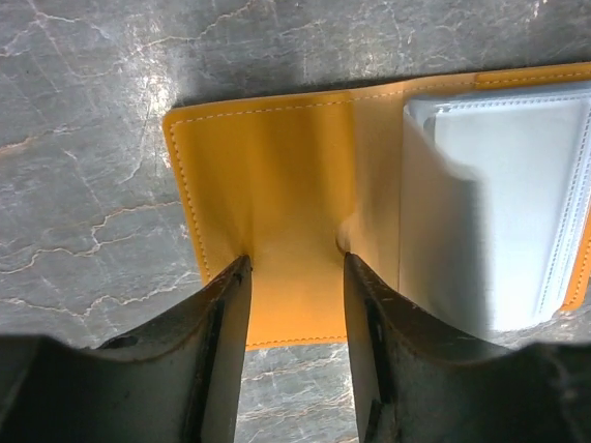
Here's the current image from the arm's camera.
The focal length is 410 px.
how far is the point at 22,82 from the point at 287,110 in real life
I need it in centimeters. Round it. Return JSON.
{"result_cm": 8}
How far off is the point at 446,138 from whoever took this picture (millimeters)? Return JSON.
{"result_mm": 132}
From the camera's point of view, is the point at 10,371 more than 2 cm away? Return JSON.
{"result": true}
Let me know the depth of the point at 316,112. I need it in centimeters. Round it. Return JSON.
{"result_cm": 13}
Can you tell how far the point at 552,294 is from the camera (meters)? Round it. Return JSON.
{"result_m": 0.16}
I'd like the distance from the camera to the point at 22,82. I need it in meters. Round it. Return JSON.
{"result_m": 0.12}
